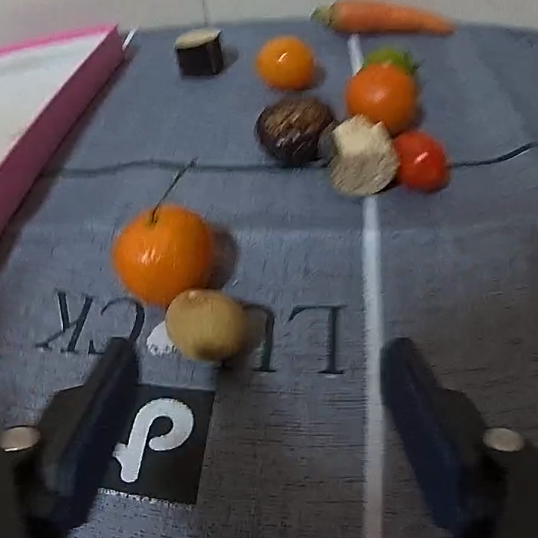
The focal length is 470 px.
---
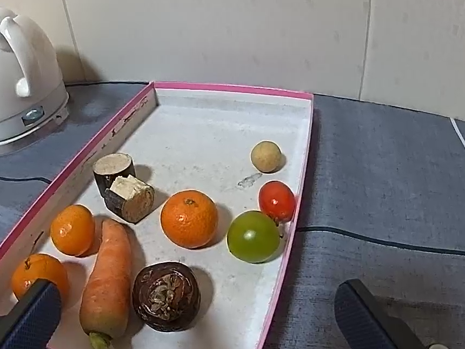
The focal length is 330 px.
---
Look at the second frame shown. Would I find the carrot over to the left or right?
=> left
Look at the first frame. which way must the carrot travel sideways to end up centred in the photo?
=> left
